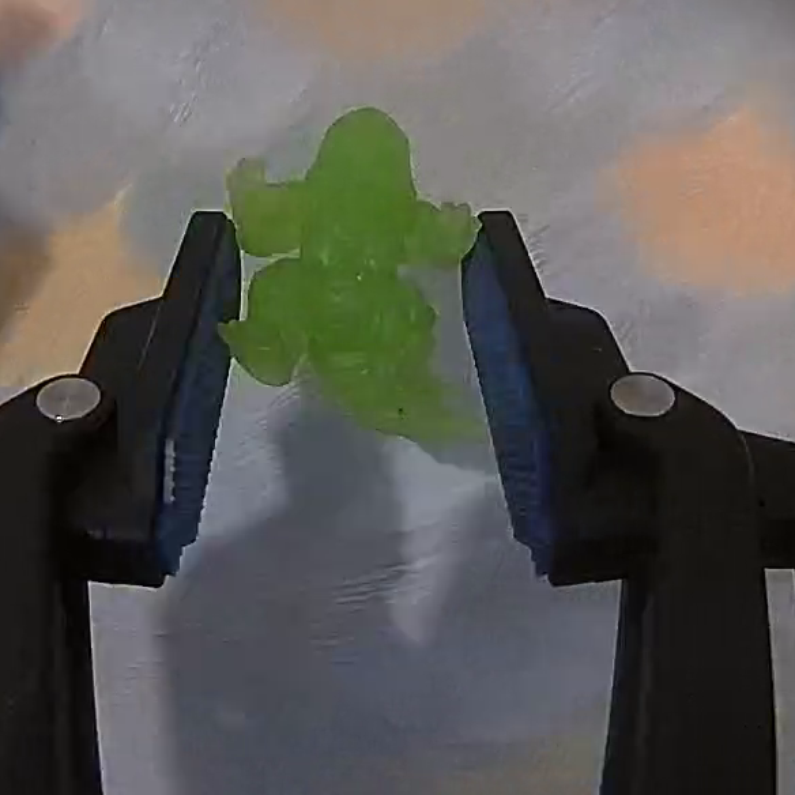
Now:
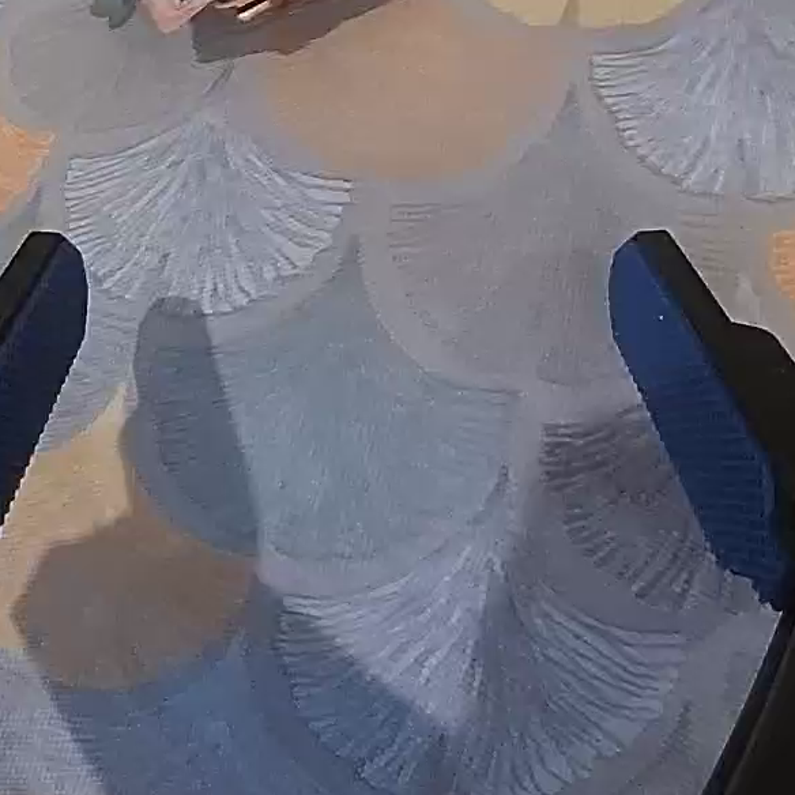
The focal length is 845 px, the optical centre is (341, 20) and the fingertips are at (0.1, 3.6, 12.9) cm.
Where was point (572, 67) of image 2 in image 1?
[504, 4]
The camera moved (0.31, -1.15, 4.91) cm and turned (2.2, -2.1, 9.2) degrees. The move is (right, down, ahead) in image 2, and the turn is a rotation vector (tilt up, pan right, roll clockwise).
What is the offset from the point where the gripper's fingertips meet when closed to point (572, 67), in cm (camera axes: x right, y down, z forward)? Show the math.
In image 1: (504, 4)
Lens distortion: small
Without the rotation = (504, 4) rotated by (-2.2, 2.1, -9.2) degrees = (534, 8)
Shift in y = 8 - 67 = -59 px
Pixels from centre = 8 - 20 = -12 px
Depth = (focal length * move down - pixels from centre * move ahead) / shift = (845 * (-1.15) - (-12) * 4.91) / (-59) = (-971.75 - (-58.92)) / (-59) = -912.83 / (-59) = 15.5 cm
Right of the camera ~ 4.4 cm
Down from the camera ~ 0.9 cm
Offset = (right, down, depth) - fingertips = (4.4, 0.9, 15.5) - (0.1, 3.6, 12.9) = (4.3, -2.7, 2.6) cm
Would the fingertips close on that exact spot? no
